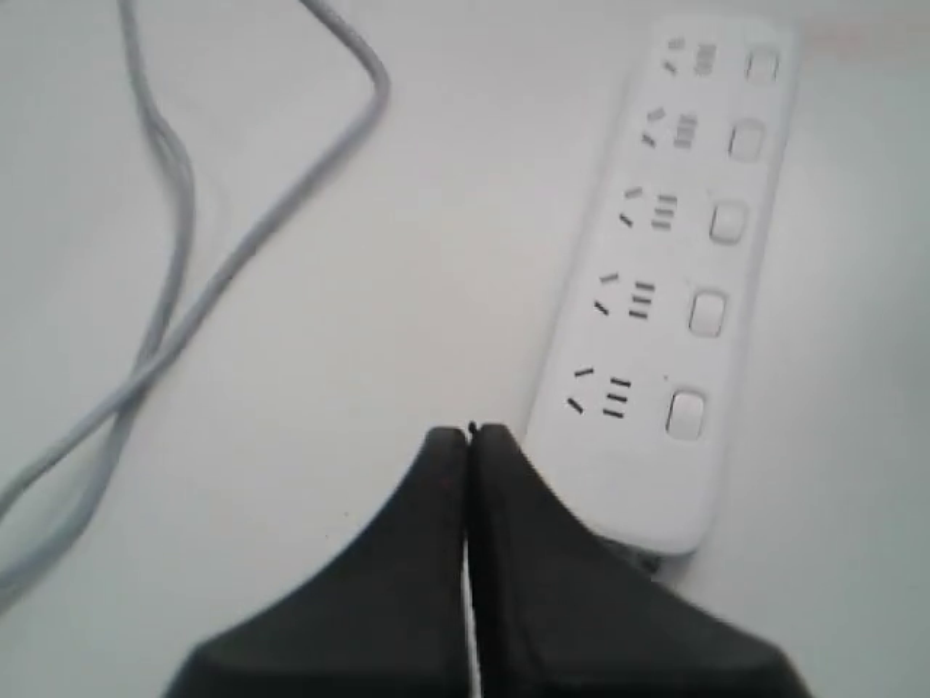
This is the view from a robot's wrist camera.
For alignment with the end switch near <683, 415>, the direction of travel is right.
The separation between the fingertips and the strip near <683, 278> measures 7.7 inches.
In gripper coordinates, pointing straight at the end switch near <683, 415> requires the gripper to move down.
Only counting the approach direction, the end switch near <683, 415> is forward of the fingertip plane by 5.4 inches.
